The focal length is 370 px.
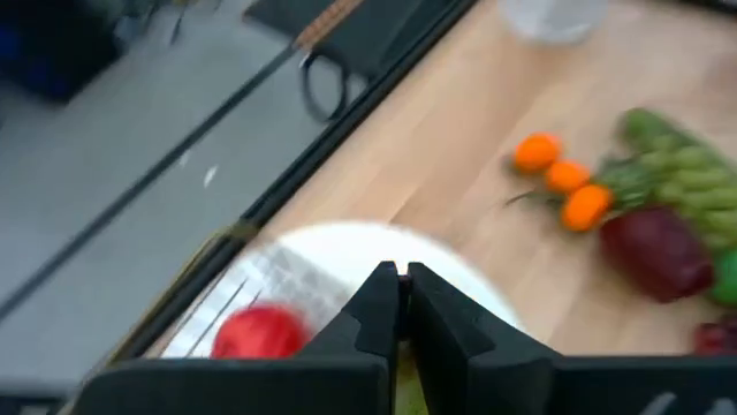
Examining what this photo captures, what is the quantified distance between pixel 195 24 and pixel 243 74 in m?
0.572

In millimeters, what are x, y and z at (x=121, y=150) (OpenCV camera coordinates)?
(-1149, -277, 1698)

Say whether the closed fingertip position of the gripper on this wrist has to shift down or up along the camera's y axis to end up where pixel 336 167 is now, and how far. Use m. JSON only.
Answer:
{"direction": "up", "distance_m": 0.070}

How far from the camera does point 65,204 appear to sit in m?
1.596

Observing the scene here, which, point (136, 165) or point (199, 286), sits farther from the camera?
point (136, 165)

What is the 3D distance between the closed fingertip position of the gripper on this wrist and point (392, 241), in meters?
0.281

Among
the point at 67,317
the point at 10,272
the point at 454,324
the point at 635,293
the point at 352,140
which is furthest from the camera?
the point at 10,272

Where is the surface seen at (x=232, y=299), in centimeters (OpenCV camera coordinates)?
(-14.3, 9.1, 38.3)

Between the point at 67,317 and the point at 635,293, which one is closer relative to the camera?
the point at 635,293

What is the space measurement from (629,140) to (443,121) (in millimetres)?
202

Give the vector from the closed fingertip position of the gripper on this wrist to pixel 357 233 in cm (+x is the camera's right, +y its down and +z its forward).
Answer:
(-2.5, 0.5, 29.0)

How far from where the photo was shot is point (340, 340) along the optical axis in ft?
0.198

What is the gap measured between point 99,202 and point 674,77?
6.242 feet

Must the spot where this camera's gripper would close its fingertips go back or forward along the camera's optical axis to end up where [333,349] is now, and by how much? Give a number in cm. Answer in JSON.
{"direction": "back", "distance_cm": 5.2}

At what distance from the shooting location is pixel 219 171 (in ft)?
5.113

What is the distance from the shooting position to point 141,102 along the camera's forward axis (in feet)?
6.000

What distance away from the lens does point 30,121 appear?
1882 millimetres

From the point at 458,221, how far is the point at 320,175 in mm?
169

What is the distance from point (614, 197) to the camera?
340 millimetres

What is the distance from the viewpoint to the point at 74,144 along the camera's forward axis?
1757 mm

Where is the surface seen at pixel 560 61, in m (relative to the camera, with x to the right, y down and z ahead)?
(0.241, -0.190, 0.472)

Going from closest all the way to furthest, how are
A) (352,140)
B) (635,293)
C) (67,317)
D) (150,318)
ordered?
(635,293), (150,318), (352,140), (67,317)

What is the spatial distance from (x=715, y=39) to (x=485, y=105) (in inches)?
11.50

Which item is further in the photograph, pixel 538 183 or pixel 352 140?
pixel 352 140

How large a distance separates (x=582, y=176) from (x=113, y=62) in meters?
2.427

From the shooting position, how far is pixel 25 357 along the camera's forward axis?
129.2 centimetres

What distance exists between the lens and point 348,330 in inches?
2.51
